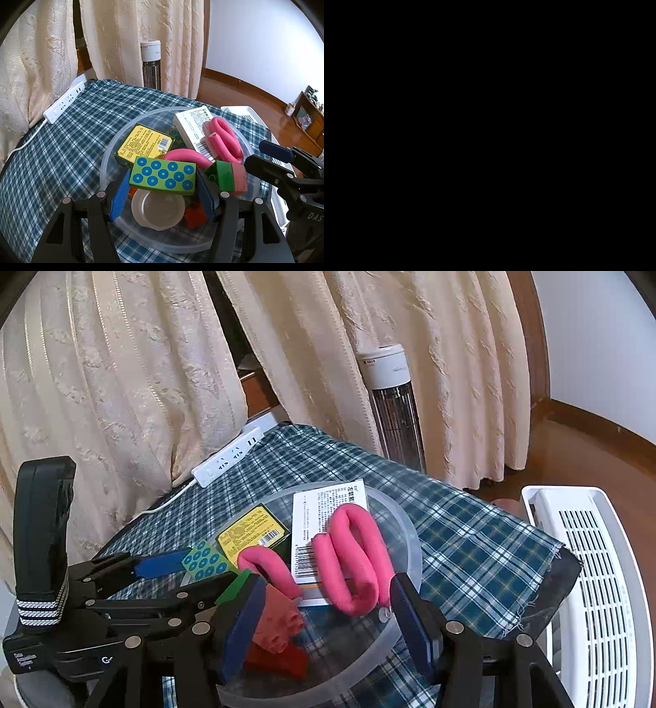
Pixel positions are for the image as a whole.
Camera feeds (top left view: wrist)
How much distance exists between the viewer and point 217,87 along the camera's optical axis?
74.81 inches

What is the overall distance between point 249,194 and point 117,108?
1.023ft

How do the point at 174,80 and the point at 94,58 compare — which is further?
the point at 174,80

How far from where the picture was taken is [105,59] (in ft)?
1.412

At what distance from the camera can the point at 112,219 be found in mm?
60

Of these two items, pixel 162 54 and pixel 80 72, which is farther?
pixel 162 54

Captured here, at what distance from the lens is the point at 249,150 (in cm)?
16.1

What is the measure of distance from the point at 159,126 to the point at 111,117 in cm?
11.2

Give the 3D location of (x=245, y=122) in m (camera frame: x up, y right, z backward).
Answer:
(0.032, 0.191, -0.238)

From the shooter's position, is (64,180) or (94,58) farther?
(94,58)

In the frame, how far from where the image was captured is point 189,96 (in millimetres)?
1451

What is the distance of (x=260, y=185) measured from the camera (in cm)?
14.5

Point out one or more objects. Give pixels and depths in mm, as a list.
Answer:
- white box [194, 125]: 177 mm
- white power strip [62, 101]: 292 mm
- translucent round lid [158, 208]: 124 mm
- white tower heater [150, 60]: 504 mm
- blue plaid cloth [71, 142]: 222 mm
- yellow box [143, 142]: 172 mm

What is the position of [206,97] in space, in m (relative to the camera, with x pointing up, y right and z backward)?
(0.563, 0.642, -1.675)

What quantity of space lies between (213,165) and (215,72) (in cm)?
254.9

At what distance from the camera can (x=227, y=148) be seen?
160mm

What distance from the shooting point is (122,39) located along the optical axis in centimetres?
35.4

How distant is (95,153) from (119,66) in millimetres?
420
